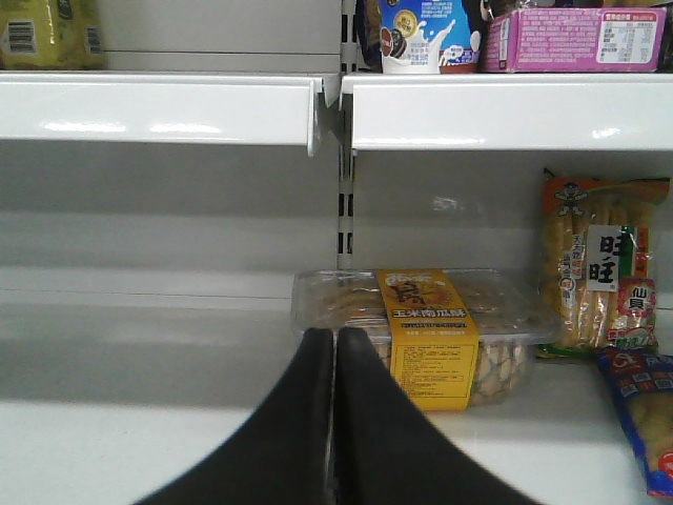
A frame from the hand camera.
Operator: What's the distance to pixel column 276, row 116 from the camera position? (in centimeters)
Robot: roughly 24.8 cm
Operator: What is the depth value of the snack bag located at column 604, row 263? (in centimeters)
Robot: roughly 55.2 cm
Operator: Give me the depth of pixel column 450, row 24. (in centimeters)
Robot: roughly 33.4 cm
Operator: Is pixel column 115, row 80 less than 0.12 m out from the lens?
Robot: no
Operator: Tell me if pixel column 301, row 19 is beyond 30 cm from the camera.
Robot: yes
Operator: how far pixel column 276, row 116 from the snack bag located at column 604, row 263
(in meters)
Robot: roughly 0.443 m
